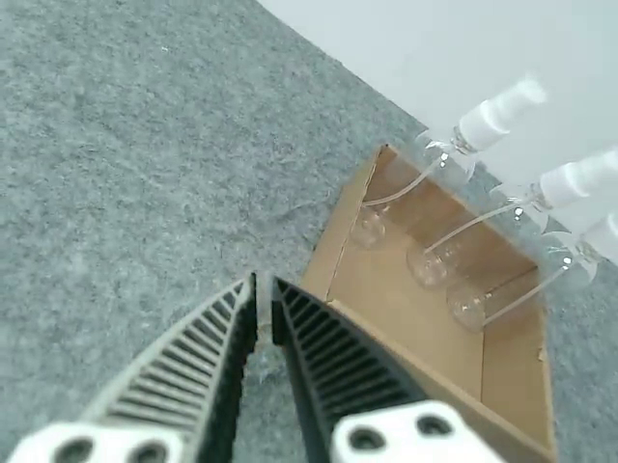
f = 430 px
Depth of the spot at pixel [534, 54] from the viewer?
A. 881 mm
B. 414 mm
B

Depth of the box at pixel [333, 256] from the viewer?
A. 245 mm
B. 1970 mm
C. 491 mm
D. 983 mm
A

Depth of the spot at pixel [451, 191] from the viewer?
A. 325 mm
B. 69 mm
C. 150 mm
A

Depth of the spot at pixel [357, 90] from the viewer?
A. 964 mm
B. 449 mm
B

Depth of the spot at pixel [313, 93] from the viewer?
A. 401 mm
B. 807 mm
A

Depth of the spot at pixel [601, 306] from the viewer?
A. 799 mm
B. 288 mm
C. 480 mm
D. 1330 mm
C

